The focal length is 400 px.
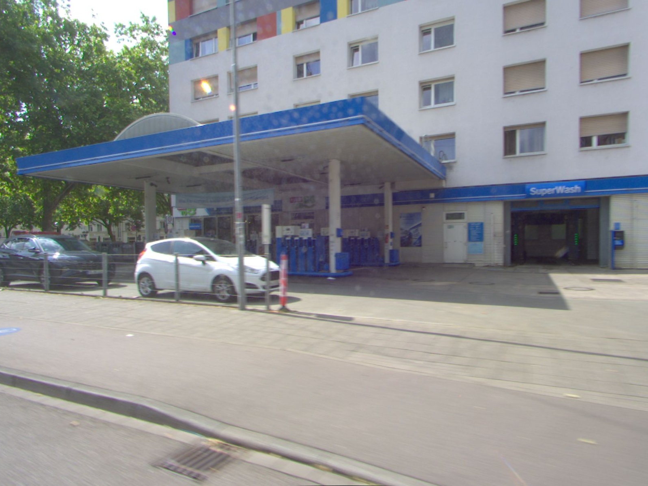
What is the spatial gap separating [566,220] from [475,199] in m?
9.71

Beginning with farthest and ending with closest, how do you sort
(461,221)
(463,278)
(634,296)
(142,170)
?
(461,221)
(142,170)
(463,278)
(634,296)

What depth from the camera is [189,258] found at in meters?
9.61

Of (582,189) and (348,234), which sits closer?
(582,189)

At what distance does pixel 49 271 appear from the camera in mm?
11568

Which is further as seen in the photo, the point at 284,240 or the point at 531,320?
the point at 284,240

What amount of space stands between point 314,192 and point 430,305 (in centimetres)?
1596

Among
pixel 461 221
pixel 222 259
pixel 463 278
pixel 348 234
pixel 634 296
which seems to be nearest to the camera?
pixel 222 259

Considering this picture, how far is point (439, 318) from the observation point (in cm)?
708

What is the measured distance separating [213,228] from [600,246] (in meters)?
25.9

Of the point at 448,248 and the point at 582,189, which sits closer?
the point at 582,189

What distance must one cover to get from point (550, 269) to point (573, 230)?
8.23 meters

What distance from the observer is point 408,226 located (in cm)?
2122

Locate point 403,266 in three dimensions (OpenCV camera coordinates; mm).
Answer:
(4072, 1140, 20166)

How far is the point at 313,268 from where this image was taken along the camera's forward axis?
50.9ft

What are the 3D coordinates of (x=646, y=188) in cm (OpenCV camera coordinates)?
(1366, -221, 1615)

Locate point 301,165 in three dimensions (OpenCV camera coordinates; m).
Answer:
(-0.89, -3.04, 16.27)

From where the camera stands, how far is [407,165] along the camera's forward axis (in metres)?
16.3

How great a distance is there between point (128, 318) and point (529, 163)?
58.3 feet

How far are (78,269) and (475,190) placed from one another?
1677cm

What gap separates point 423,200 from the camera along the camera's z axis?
2066cm

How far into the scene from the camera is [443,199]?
2014 centimetres

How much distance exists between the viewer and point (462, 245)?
19.9m
